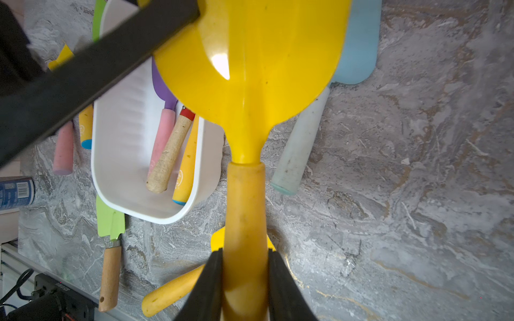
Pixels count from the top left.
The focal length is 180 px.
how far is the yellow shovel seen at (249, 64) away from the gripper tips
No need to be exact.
4in
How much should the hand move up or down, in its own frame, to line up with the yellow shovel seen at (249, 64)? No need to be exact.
3in up
